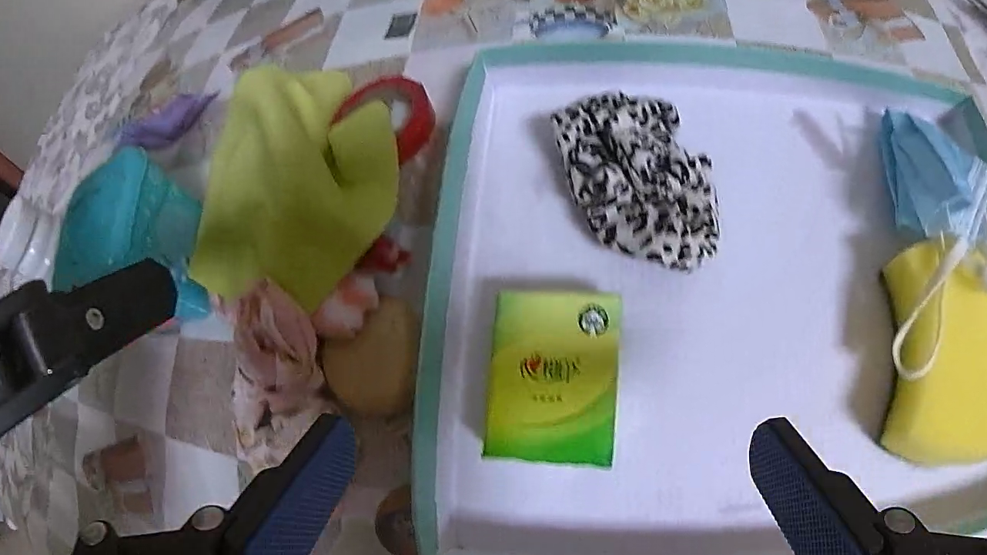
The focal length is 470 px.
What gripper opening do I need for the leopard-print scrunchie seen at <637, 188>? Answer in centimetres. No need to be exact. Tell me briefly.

The leopard-print scrunchie seen at <637, 188> measures 6 cm across.

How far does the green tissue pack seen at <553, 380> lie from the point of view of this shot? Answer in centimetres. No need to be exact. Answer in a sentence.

The distance from the camera to the green tissue pack seen at <553, 380> is 17 cm.

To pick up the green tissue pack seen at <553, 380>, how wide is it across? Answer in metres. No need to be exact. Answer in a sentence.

Edge to edge, the green tissue pack seen at <553, 380> spans 0.05 m.

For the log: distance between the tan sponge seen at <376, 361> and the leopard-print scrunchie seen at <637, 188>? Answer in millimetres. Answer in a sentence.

A straight line from the tan sponge seen at <376, 361> to the leopard-print scrunchie seen at <637, 188> would be 127 mm long.

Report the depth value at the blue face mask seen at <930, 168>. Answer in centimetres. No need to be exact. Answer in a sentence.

The blue face mask seen at <930, 168> lies at roughly 17 cm from the camera.

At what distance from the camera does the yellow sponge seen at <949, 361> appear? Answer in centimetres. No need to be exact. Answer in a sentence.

The range from the camera to the yellow sponge seen at <949, 361> is 14 cm.

